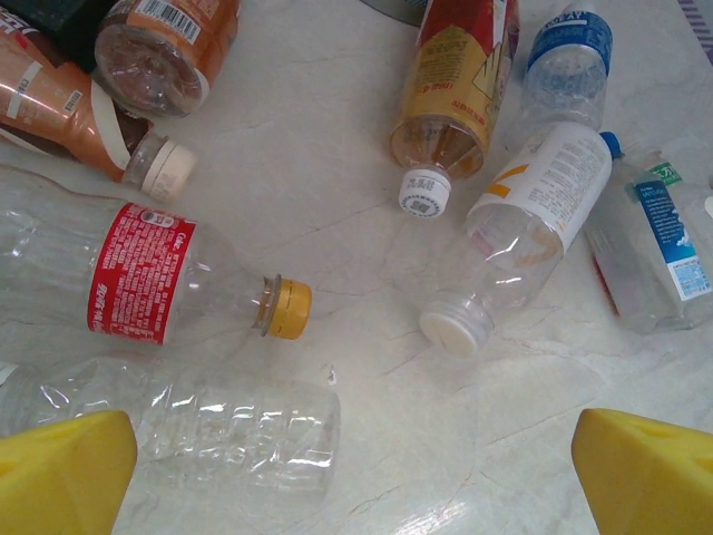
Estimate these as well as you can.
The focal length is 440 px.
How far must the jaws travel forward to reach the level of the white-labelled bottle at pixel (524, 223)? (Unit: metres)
0.180 metres
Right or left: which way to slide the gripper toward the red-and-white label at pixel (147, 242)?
Left
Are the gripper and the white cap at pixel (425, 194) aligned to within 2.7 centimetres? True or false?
False
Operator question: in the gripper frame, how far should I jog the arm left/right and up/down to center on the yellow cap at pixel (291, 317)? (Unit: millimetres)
29 millimetres to the left, 42 millimetres down
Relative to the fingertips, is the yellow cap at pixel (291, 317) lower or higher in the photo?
Higher
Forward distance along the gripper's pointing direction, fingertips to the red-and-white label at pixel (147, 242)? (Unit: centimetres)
9.9 centimetres
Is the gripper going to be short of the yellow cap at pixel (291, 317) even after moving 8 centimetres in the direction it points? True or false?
True
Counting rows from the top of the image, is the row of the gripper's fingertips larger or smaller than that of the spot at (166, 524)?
Smaller
